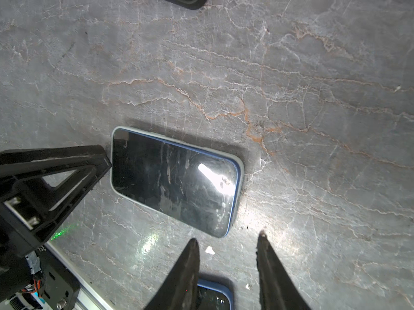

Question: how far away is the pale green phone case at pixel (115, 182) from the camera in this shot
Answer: about 21.6 centimetres

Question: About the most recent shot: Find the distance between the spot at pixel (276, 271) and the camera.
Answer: about 7.0 centimetres

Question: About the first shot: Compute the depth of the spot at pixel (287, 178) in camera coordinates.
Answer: about 14.6 centimetres

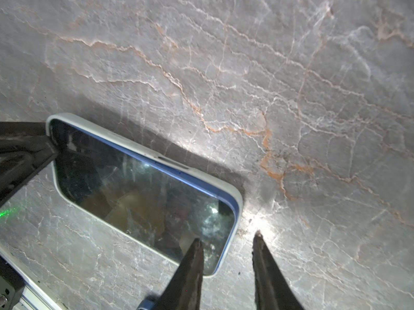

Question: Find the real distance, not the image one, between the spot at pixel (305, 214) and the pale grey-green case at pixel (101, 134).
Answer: about 14.4 centimetres

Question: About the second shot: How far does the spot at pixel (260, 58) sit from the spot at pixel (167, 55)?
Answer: about 5.7 centimetres

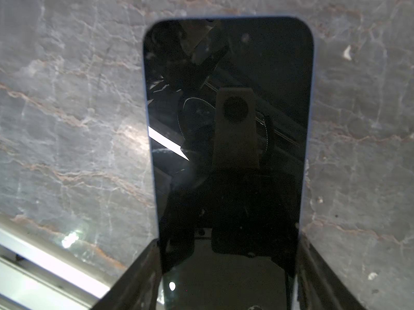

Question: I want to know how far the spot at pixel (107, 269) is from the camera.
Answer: about 11.2 centimetres

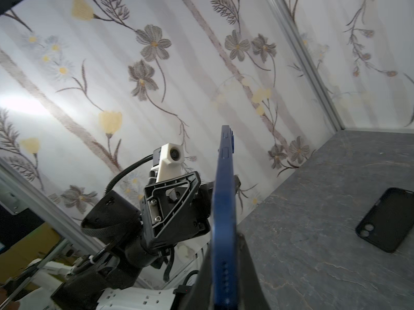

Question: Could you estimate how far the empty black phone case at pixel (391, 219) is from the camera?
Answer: about 34.4 centimetres

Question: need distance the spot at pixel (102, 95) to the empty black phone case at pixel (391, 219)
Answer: about 84.9 centimetres

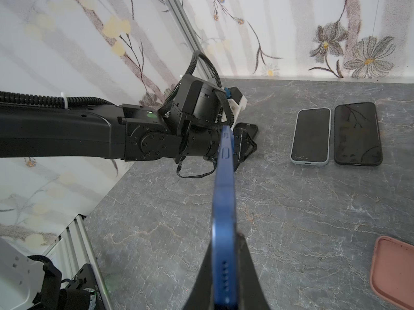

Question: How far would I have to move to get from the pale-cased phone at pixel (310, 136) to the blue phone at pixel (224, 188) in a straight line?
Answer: about 37.2 centimetres

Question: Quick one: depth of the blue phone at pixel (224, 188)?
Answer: about 7.8 centimetres

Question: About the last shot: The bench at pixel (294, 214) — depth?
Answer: about 31.2 centimetres

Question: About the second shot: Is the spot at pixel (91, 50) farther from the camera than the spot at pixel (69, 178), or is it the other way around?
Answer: the spot at pixel (69, 178)

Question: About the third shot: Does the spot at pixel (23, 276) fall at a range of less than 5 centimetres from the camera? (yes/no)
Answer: no

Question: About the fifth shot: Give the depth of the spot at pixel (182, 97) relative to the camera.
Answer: about 26.3 centimetres

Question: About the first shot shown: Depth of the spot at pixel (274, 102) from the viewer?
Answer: about 14.1 centimetres

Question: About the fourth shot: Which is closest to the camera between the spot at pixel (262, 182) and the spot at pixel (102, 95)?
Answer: the spot at pixel (102, 95)

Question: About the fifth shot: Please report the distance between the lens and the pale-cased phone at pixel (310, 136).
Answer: about 36.9 centimetres

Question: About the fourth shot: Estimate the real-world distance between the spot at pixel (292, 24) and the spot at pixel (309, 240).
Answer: about 70.3 centimetres

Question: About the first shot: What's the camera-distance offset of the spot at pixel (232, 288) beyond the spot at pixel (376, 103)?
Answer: about 7.4 centimetres

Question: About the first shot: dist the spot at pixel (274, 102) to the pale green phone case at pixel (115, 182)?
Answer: about 19.0 centimetres

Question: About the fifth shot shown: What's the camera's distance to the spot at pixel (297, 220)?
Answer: about 30.5 centimetres

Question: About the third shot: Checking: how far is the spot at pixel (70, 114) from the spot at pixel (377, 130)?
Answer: about 15.1 centimetres

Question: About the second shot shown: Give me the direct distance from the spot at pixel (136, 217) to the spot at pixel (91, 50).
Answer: about 11.6 centimetres

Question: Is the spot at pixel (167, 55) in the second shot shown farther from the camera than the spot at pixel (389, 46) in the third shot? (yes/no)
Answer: yes

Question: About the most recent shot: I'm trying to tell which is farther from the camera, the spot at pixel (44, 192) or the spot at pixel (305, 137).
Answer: the spot at pixel (44, 192)

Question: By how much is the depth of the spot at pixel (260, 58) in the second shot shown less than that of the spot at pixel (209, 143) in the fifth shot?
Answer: 22.5 centimetres

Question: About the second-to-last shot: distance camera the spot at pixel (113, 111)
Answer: about 62.4 centimetres

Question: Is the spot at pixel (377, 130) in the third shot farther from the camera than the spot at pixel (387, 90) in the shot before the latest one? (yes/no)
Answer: no

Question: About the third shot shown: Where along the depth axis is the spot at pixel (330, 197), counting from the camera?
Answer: about 8.6 centimetres

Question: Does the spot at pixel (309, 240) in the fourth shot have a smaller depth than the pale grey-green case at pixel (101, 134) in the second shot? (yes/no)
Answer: no

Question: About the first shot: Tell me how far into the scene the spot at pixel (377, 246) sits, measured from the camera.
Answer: about 12.6 centimetres

